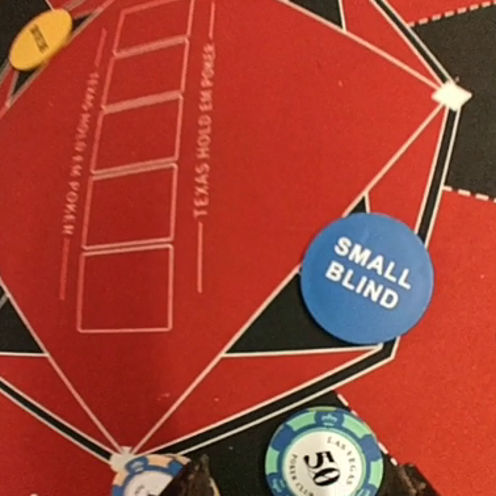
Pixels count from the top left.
The blue chip located at (368, 269) is roughly 0.048 m across.
Between the glossy blue-and-cream round poker chip located at (324, 461) and the blue chip located at (368, 269), the distance is 0.069 m.
